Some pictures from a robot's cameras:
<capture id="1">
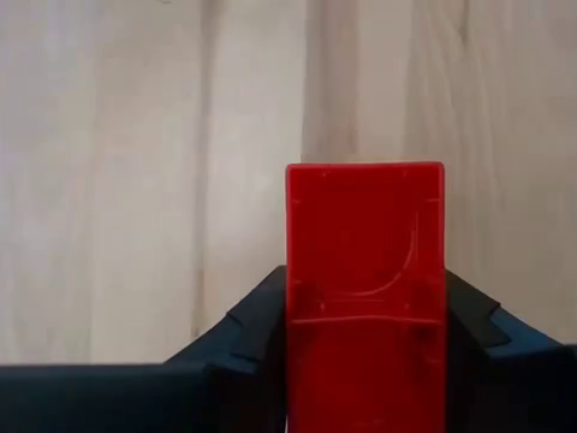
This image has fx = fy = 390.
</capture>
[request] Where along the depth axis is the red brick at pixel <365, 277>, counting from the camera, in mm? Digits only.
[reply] 94
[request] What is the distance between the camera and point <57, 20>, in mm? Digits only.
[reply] 178
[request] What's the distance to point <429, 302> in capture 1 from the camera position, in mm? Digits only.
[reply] 79
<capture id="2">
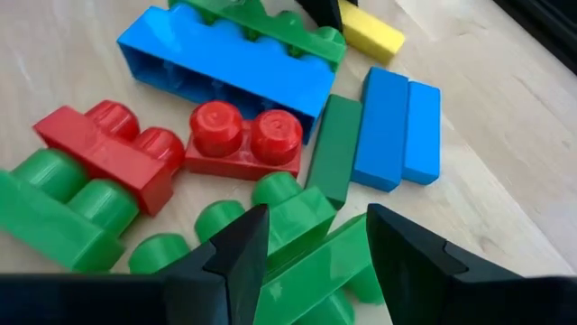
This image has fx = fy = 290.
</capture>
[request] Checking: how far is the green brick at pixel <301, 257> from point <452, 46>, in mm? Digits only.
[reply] 241
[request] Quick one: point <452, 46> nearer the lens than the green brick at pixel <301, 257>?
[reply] no
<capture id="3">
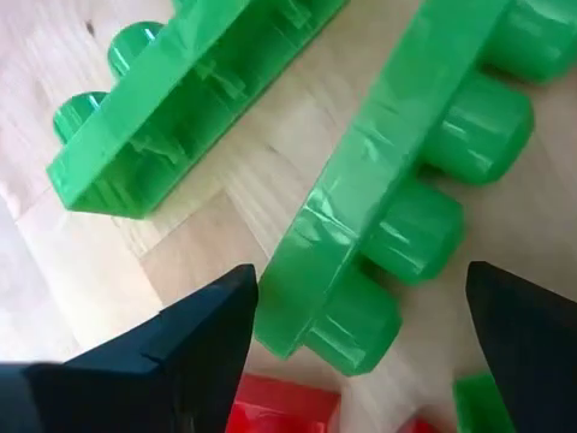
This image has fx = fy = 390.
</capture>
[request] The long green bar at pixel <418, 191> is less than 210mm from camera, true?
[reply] yes
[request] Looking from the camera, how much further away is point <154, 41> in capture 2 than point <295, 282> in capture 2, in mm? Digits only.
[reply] 48
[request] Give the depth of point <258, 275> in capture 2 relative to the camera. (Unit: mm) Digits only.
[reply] 87
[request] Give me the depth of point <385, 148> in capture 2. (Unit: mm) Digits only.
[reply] 183
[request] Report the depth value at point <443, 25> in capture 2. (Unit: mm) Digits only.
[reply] 275
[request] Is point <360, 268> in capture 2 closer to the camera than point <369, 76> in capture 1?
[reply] yes
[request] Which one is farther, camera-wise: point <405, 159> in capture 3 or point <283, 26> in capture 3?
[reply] point <283, 26> in capture 3
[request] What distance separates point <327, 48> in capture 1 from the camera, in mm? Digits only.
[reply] 177
